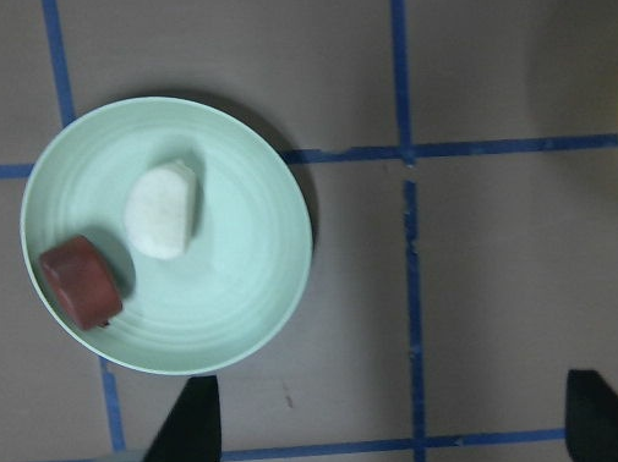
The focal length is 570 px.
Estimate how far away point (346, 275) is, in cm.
43.9
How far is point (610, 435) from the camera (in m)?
0.122
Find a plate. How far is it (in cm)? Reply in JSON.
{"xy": [201, 308], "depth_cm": 43.4}
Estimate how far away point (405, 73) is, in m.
0.410
